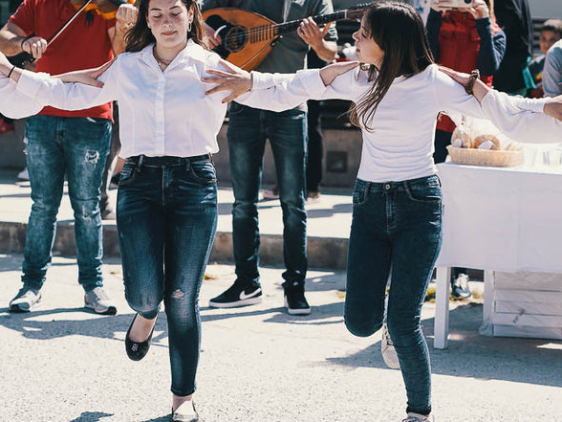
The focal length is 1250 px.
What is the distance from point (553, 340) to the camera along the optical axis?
22.9 ft

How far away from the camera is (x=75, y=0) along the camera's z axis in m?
7.10

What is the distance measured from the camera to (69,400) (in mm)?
5572

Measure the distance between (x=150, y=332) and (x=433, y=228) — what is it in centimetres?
133

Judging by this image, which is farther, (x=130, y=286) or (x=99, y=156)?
(x=99, y=156)

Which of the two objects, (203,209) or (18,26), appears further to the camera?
(18,26)

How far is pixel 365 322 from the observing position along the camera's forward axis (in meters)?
5.08

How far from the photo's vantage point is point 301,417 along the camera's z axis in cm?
544

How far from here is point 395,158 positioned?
195 inches

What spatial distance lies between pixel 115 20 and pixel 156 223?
7.99 ft

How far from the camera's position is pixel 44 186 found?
23.4 feet

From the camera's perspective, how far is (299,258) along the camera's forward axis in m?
7.35

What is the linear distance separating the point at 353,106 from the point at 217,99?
0.56 meters

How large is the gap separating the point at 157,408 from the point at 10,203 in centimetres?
481

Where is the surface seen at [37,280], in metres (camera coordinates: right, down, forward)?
(-1.43, 0.41, 7.30)

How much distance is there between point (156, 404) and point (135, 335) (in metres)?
0.38

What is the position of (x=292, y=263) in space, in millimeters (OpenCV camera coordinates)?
(70, 308, 7338)

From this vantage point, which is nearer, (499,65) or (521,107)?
(521,107)

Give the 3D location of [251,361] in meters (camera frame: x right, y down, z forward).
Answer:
(-0.15, 0.76, 6.31)

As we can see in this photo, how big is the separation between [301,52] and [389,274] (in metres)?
2.72

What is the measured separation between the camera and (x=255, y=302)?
25.1ft
